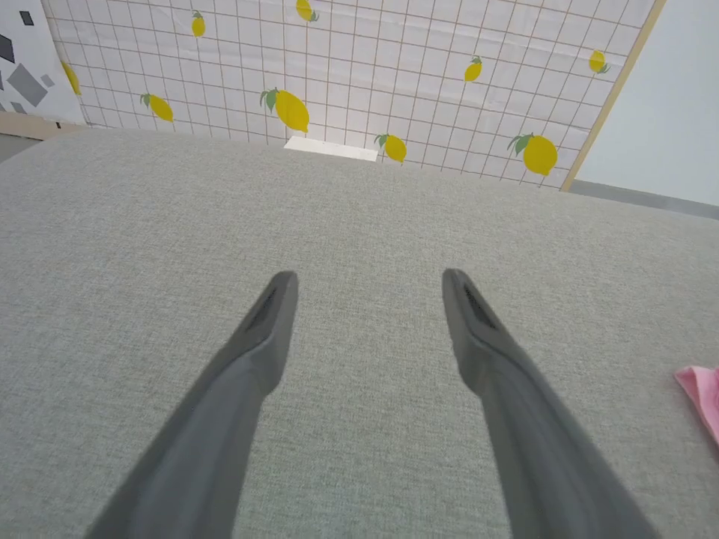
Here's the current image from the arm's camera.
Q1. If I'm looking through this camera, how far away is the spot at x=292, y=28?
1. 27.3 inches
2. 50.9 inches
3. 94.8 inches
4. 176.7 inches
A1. 1

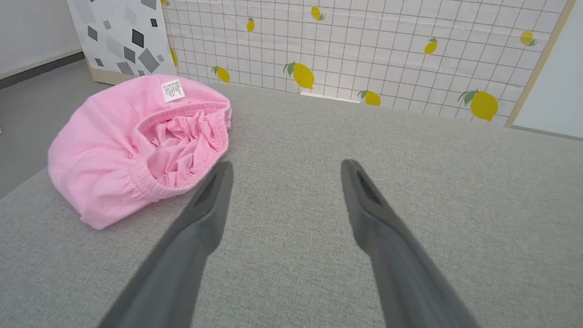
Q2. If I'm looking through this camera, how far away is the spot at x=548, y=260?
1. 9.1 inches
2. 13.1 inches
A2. 1

